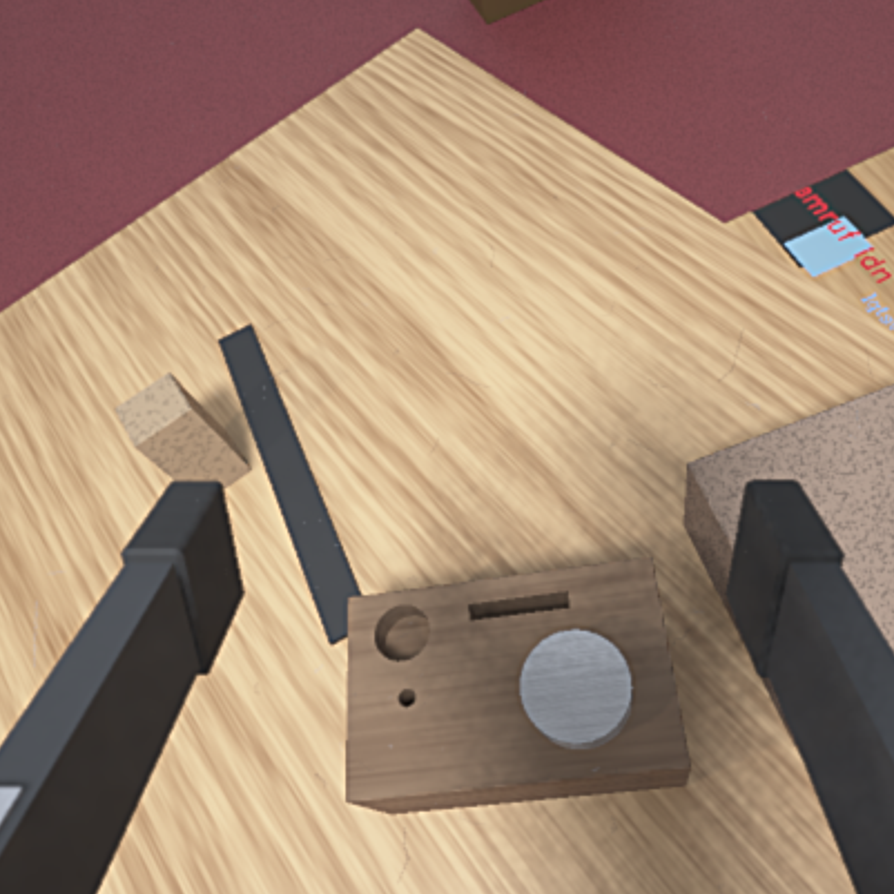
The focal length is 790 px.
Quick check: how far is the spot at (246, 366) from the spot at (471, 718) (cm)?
21.0cm
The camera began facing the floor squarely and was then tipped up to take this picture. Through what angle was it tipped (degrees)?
32°
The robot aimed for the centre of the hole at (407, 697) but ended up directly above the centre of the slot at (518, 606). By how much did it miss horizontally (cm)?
4.3cm
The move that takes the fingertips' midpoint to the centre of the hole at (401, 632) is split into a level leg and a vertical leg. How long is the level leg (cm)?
6.1cm
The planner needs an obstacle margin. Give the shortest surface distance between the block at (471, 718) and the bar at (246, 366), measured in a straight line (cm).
0.8cm
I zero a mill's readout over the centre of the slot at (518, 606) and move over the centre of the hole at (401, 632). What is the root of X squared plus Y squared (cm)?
3.7cm
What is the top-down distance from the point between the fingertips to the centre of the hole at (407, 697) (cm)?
5.2cm
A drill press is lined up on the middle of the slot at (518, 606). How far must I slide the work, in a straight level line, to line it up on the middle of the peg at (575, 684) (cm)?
3.2cm
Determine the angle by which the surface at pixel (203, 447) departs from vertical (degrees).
0°
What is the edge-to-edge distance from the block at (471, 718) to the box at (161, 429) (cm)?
10.1cm
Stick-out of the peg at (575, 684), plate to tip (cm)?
1.1cm
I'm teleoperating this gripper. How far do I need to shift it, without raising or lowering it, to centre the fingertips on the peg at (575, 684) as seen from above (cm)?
0.9cm
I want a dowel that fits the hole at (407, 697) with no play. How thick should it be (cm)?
0.6cm
